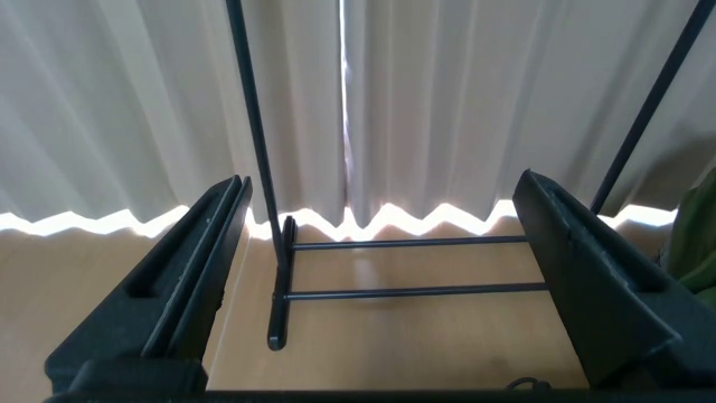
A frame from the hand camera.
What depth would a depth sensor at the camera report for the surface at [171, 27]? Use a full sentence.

The surface at [171, 27] is at a depth of 73.8 cm.

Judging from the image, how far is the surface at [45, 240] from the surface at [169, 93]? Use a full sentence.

The vector from the surface at [45, 240] to the surface at [169, 93] has a length of 68.0 cm.

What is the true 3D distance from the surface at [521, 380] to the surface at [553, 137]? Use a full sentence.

The 3D distance between the surface at [521, 380] and the surface at [553, 137] comes to 58.0 cm.

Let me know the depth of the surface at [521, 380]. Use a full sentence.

The distance from the camera to the surface at [521, 380] is 75.4 cm.

